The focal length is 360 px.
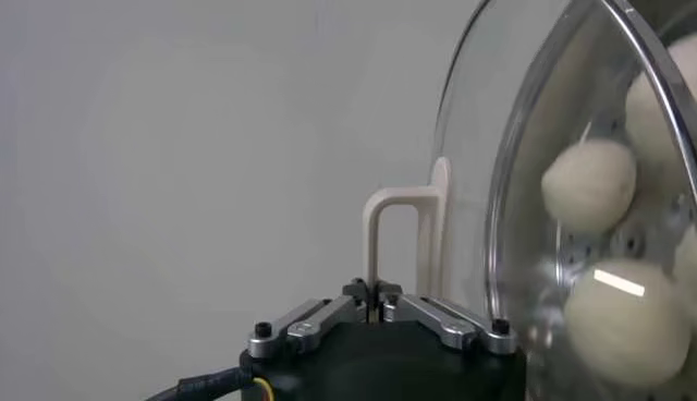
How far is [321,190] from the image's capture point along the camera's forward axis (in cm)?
55.1

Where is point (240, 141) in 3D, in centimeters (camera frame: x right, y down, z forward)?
(-16.7, -9.4, 53.5)

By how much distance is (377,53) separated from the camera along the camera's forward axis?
50.5 cm

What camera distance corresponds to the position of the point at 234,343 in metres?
0.599

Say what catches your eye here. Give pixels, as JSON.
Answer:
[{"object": "glass lid", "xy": [494, 153]}]

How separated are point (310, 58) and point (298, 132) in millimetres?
106

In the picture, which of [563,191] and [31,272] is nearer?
[563,191]

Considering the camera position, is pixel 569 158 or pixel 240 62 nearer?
pixel 569 158

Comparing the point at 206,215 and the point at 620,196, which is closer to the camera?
the point at 620,196

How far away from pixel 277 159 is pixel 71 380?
0.548 m

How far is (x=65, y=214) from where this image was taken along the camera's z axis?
55.8 cm

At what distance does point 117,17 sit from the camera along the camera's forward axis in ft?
1.632

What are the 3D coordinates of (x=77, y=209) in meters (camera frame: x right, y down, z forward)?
(-0.431, 0.009, 0.557)

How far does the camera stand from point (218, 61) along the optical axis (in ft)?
1.671

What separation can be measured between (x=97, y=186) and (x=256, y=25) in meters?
0.347

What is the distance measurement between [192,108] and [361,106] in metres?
0.248

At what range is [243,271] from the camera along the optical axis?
584 mm

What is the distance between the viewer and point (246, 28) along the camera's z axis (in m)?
0.501
